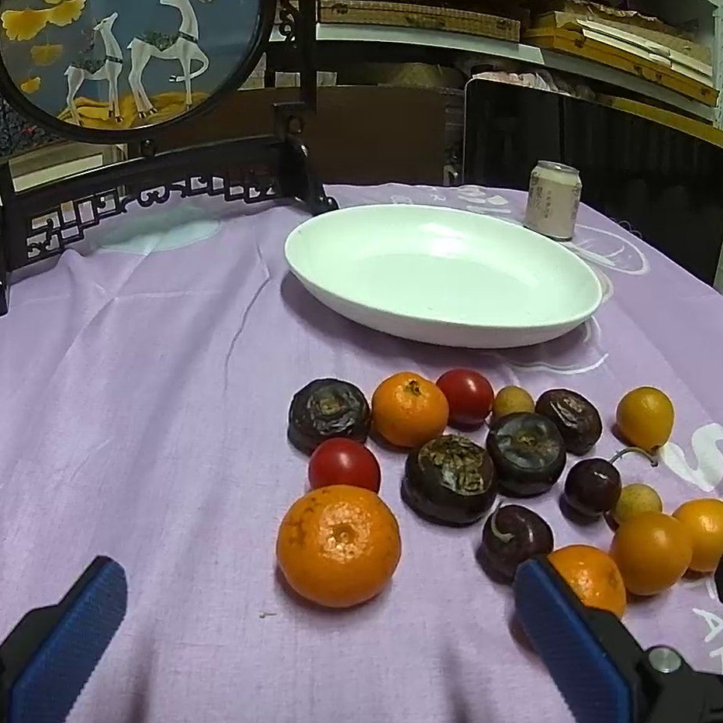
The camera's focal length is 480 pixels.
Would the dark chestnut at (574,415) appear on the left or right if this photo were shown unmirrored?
Right.
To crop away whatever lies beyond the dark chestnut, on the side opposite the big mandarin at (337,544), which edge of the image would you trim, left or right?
Right.
